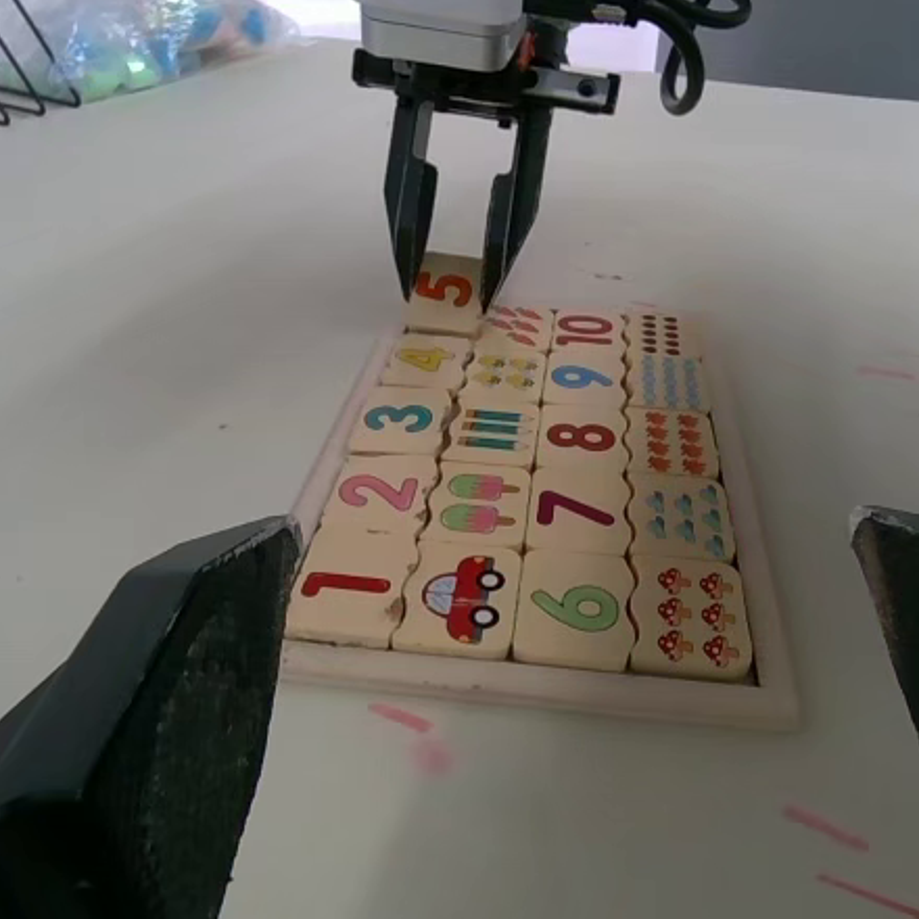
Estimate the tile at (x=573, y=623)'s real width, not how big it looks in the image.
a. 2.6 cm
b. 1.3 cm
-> a
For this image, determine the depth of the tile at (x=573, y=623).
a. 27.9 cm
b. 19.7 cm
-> b
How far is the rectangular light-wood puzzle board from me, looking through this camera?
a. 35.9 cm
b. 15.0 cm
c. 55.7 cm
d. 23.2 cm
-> d
